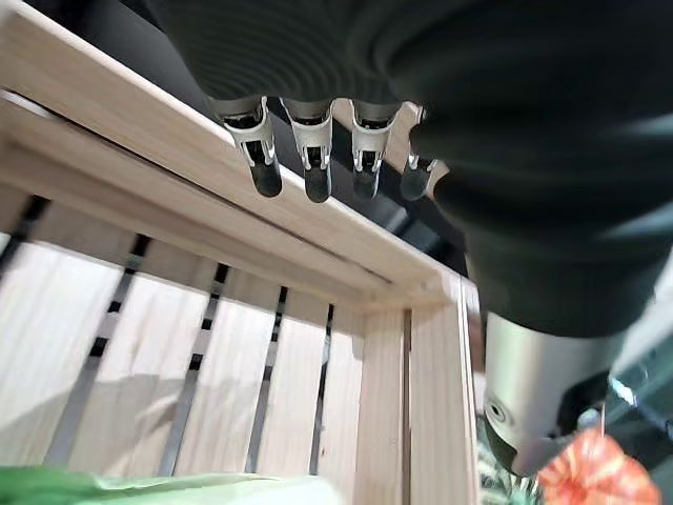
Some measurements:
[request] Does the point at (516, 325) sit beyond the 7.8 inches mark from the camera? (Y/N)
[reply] N
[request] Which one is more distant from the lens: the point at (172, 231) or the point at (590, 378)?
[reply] the point at (172, 231)
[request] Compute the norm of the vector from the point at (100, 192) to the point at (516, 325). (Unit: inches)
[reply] 12.8 inches
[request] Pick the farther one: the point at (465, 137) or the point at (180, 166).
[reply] the point at (180, 166)
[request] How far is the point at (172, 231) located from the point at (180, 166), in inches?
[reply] 3.4 inches
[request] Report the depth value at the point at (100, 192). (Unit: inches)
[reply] 11.0 inches
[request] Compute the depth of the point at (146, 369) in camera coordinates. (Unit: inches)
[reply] 11.3 inches
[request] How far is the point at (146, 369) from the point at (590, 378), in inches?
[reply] 12.3 inches
